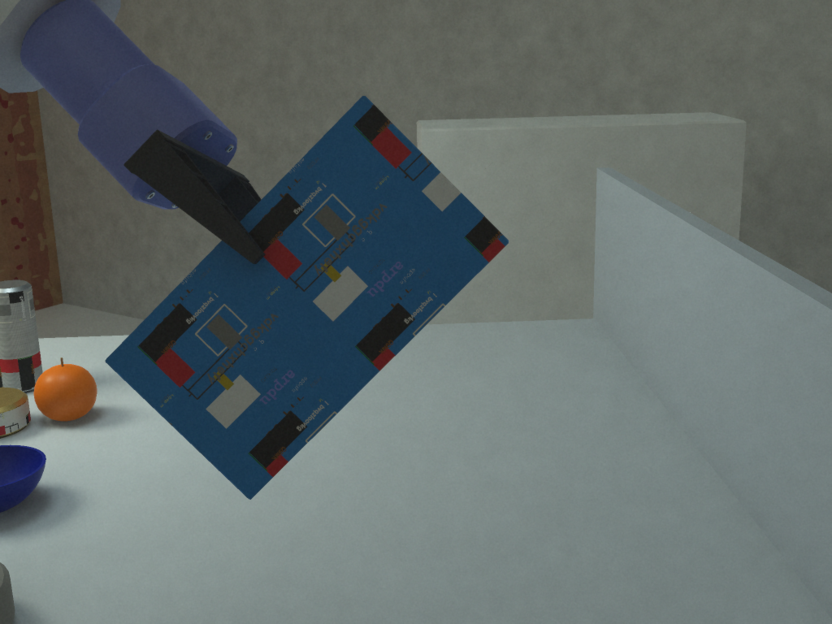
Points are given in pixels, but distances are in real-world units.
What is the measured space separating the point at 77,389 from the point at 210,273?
0.73 metres

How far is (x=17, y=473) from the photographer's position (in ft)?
3.24

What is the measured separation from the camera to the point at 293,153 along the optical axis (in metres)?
3.57

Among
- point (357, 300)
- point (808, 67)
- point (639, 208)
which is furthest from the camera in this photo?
point (808, 67)

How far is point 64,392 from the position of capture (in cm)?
112.7

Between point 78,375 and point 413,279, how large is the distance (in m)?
0.78

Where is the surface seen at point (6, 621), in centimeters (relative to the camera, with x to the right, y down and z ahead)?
(-30.0, 22.7, 74.4)

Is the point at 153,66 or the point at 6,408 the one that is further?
the point at 6,408

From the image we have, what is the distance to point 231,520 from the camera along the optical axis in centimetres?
91.4

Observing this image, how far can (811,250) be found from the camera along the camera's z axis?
2.64 m

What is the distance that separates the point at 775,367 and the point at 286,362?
0.51m

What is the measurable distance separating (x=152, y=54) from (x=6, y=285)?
2839 millimetres

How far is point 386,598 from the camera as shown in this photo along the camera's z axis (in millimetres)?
783

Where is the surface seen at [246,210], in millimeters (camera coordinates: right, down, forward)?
(-90, -54, 542)

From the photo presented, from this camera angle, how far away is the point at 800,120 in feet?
8.47

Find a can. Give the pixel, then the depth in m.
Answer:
(19, 337), 1.230 m

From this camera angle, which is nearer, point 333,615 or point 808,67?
point 333,615

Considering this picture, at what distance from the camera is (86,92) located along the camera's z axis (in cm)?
48.9
